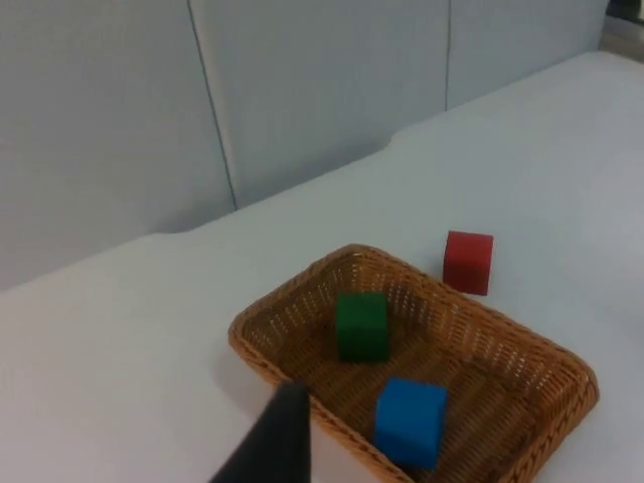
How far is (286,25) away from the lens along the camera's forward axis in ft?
2.590

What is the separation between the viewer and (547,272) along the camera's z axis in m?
0.715

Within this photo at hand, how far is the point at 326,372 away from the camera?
0.606m

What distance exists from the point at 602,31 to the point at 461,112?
383 mm

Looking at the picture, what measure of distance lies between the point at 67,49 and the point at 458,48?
595mm

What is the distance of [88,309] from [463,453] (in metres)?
0.450

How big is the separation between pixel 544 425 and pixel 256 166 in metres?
0.528

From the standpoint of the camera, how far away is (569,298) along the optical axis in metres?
0.678

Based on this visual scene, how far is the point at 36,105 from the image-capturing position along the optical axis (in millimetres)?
669

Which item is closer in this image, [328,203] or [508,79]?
[328,203]

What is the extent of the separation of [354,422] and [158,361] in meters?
0.224

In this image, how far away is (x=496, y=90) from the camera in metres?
1.098

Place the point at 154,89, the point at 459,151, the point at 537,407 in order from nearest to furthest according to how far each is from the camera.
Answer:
the point at 537,407 → the point at 154,89 → the point at 459,151

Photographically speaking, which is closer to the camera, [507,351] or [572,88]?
[507,351]

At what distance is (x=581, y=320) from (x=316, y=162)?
0.453 meters

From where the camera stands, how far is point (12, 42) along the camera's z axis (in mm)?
626

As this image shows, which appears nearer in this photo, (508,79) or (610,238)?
(610,238)

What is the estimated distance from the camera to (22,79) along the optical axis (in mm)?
649

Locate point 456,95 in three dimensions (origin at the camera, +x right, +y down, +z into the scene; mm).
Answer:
(219, -265, 1043)

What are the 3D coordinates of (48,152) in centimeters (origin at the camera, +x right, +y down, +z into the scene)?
(-31.3, -11.3, 70.3)

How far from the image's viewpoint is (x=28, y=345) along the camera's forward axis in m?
0.681

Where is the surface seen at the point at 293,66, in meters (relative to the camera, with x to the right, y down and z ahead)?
(-0.044, -0.248, 0.828)

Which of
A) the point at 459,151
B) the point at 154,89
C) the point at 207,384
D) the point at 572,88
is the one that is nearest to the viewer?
the point at 207,384
